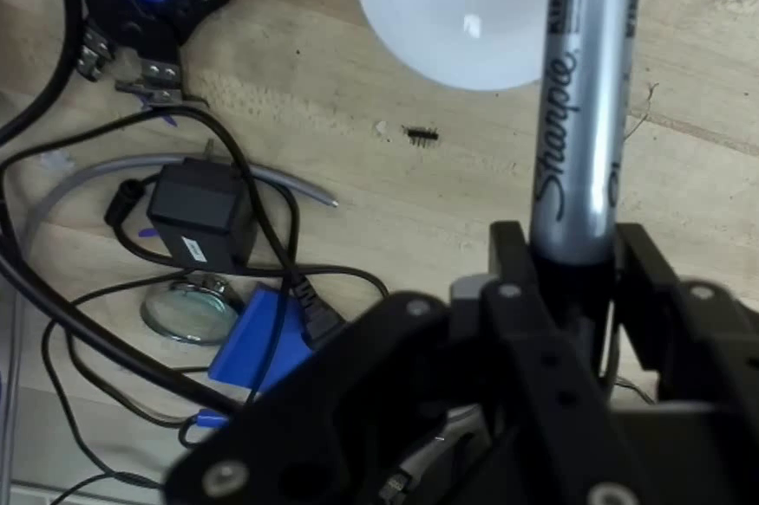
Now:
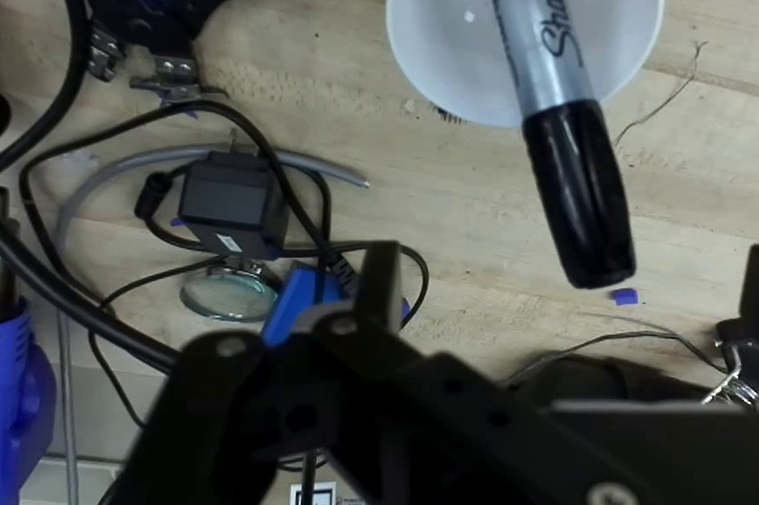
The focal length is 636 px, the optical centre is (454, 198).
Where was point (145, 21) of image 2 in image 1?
[136, 24]
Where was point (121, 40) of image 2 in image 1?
[111, 41]
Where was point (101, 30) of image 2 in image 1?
[94, 30]
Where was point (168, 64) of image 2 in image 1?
[154, 68]
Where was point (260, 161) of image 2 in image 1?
[233, 171]
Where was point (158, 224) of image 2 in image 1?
[126, 234]
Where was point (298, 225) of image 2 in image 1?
[265, 244]
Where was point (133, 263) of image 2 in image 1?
[96, 275]
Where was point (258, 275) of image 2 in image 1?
[221, 294]
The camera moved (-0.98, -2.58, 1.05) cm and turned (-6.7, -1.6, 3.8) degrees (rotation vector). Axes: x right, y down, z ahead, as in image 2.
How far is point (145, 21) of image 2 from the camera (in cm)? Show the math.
Same point in image 1: (136, 24)
Lens distortion: small
With the camera's turn undone = (136, 24) rotated by (6.7, 1.6, -3.8) degrees = (133, -34)
Disparity in y = -34 - 21 = -55 px
Pixels from centre = -34 - 198 = -232 px
Depth = (focal length * move down - pixels from centre * move ahead) / disparity = (636 * (-2.58) - (-232) * 1.05) / (-55) = (-1640.88 - (-243.6)) / (-55) = -1397.28 / (-55) = 25.4 cm
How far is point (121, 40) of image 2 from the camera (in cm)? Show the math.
Same point in image 1: (111, 41)
Lens distortion: small
With the camera's turn undone = (111, 41) rotated by (6.7, 1.6, -3.8) degrees = (110, -14)
Disparity in y = -14 - 40 = -54 px
Pixels from centre = -14 - 198 = -212 px
Depth = (focal length * move down - pixels from centre * move ahead) / disparity = (636 * (-2.58) - (-212) * 1.05) / (-54) = (-1640.88 - (-222.6)) / (-54) = -1418.28 / (-54) = 26.3 cm
